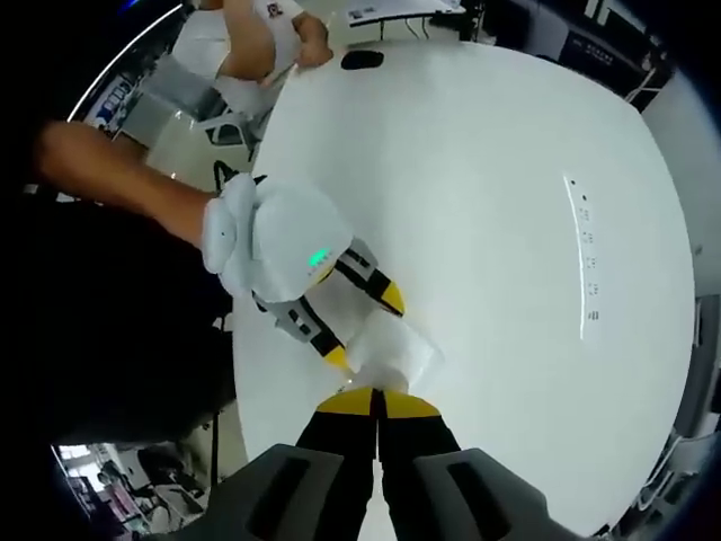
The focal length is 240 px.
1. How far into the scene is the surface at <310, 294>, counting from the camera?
33.3 centimeters
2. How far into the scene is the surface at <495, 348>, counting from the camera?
28.4 centimeters
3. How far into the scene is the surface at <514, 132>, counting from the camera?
31.2 centimeters
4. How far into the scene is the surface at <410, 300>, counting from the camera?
31.1 centimeters
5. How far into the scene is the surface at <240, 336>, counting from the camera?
34.6 centimeters
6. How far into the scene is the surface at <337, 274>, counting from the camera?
33.1 centimeters
